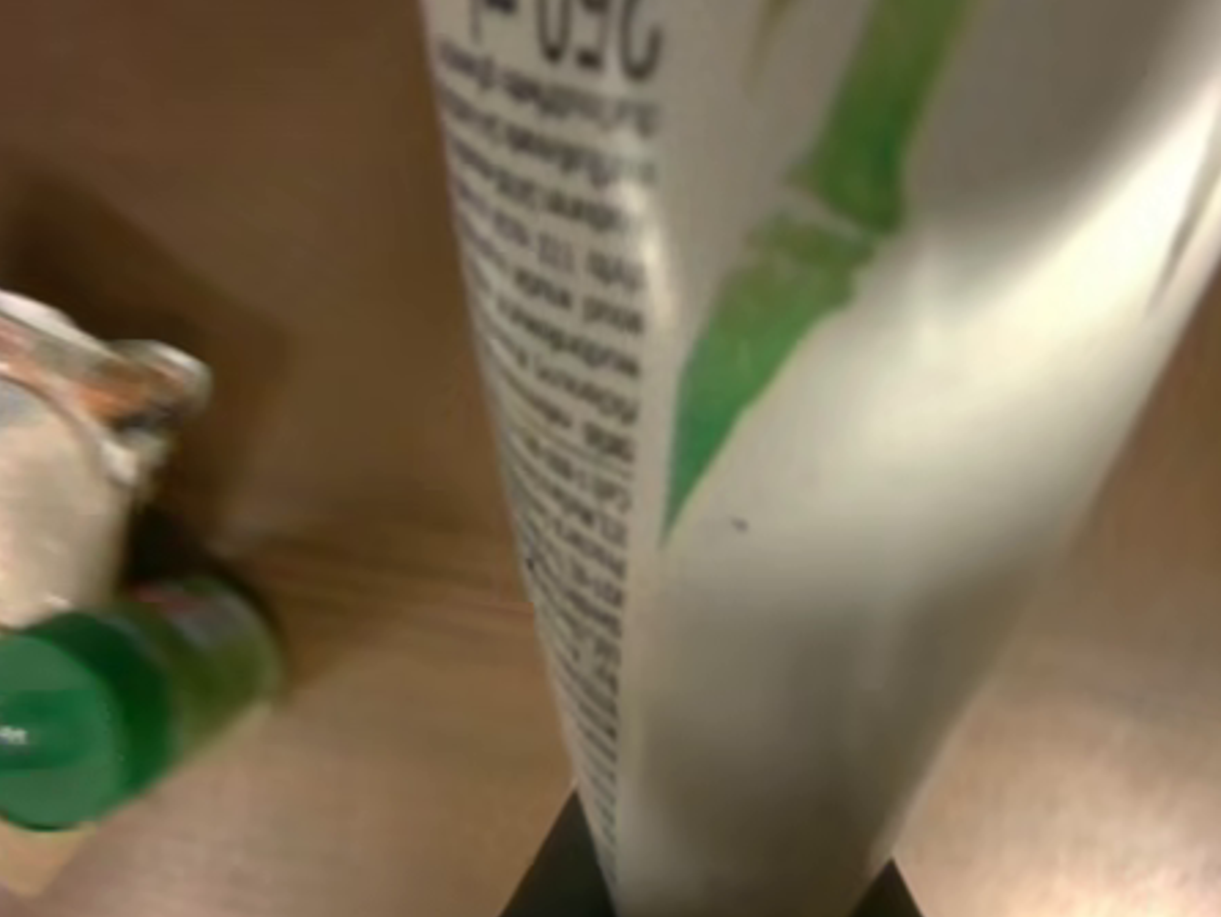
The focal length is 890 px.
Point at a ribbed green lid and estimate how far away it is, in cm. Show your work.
Pixel: (56, 737)
Edge pixels: (24, 631), (90, 819)
Size in the image = √((90 - 24)² + (819 - 631)²) = 199 px
Real size ≈ 6.2 cm
Distance = focal length · real size / size in the image = 890 · 6.2 / 199 = 27.7 cm
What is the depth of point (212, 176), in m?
0.331
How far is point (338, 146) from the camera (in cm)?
32.2
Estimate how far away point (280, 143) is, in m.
0.326
